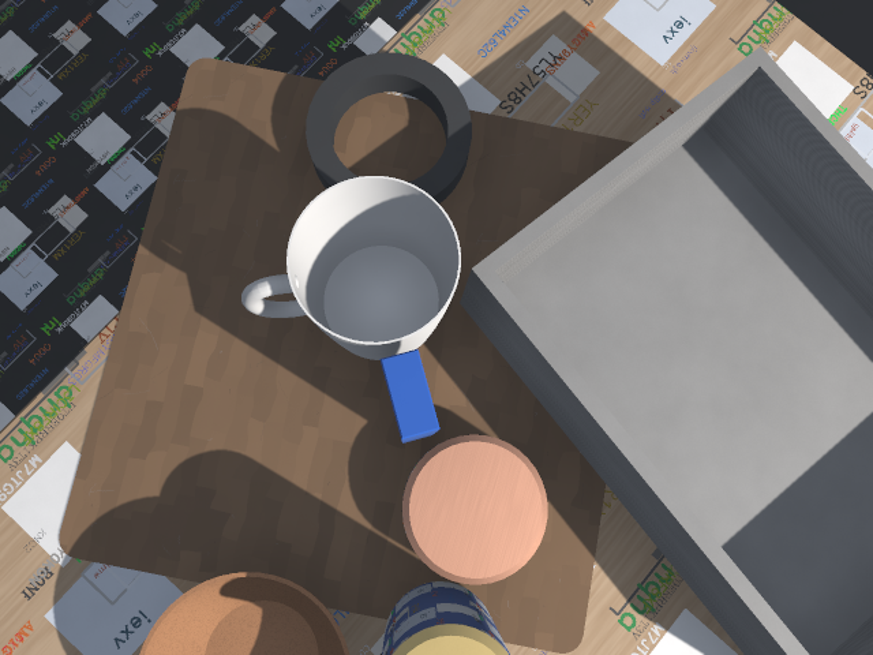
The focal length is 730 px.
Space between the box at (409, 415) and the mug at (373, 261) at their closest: 0.7 centimeters
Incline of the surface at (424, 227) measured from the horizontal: 87°
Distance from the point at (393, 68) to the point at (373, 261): 12.6 centimeters
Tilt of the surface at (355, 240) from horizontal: 86°
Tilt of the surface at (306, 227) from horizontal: 88°
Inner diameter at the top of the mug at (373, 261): 8.6 centimeters
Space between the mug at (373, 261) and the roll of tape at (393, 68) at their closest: 1.6 centimeters
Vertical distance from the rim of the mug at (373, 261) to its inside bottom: 10.5 centimeters
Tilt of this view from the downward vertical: 10°
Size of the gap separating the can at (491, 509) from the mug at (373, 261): 5.7 centimeters
